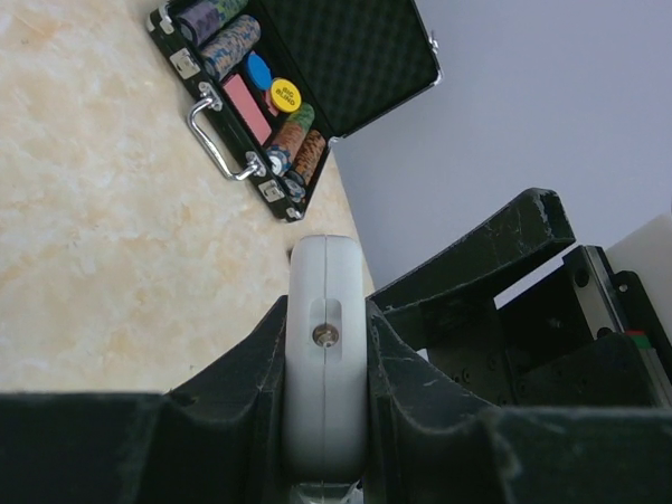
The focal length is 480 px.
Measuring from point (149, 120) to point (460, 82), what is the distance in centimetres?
56.1

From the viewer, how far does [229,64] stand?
57.4 centimetres

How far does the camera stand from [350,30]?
2.389 ft

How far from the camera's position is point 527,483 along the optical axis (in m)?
0.034

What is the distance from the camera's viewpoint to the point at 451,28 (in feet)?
2.736

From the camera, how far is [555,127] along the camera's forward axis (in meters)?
0.797

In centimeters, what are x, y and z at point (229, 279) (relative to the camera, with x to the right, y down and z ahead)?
(-12.1, 3.2, 54.7)

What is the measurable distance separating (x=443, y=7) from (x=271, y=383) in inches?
35.17

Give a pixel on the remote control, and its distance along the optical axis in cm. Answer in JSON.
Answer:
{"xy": [324, 360], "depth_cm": 9.6}

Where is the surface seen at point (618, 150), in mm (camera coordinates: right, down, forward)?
(447, -161, 767)

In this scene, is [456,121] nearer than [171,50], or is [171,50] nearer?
[171,50]

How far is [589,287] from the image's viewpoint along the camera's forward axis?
157 millimetres

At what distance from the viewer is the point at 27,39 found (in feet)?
1.284

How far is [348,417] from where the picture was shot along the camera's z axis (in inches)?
3.65

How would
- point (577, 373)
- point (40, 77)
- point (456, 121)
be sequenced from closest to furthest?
point (577, 373) < point (40, 77) < point (456, 121)

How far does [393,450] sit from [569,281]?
11.8 centimetres

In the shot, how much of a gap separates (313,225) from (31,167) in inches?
17.27

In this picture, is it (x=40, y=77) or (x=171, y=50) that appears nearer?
(x=40, y=77)
